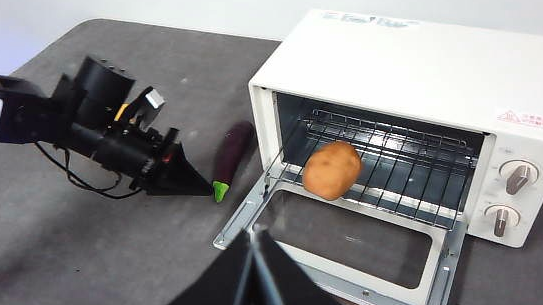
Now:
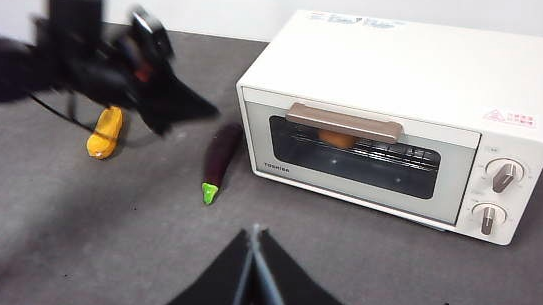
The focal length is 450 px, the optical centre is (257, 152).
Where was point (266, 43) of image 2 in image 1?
[279, 42]
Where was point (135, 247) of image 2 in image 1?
[146, 244]
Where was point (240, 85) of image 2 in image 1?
[252, 84]
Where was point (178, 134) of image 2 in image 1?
[190, 132]
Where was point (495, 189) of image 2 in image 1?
[509, 191]
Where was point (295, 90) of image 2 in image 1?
[306, 90]
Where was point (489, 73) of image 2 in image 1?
[504, 73]
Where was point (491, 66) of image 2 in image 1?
[506, 66]
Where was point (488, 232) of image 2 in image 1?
[501, 234]
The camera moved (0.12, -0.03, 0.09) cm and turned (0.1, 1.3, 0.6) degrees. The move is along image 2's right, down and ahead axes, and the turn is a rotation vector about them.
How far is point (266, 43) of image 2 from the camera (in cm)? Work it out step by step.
Match in image 1: (279, 42)
Lens distortion: small
Without the rotation = (279, 42) rotated by (-0.1, -1.3, -0.6) degrees = (268, 43)
Disparity in x = 268 - 266 = 2 px, too small to triangulate
Depth by eye: about 101.9 cm
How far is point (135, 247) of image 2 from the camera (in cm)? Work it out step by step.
Match in image 1: (146, 244)
Lens distortion: small
Without the rotation = (146, 244) rotated by (-0.1, -1.3, -0.6) degrees = (136, 247)
Disparity in x = 136 - 135 = 1 px, too small to triangulate
Depth by eye: about 65.7 cm
